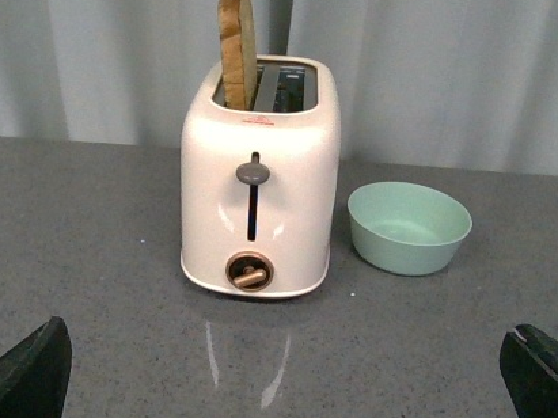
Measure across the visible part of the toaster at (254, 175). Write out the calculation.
Physical size ≈ 12.1 cm
Opposite edges: (181, 169), (336, 182)
Apparent size = √((336 − 181)² + (182 − 169)²) = 156 px
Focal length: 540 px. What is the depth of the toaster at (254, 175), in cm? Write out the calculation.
Depth = focal length × physical size ÷ apparent size = 540 × 12.1 ÷ 156 = 41.9 cm
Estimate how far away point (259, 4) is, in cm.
62.2
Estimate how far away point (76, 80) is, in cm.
71.5
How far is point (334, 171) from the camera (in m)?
0.424
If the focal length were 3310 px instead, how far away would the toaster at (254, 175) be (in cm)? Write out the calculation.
Depth = focal length × physical size ÷ apparent size = 3310 × 12.1 ÷ 156 = 256.7 cm
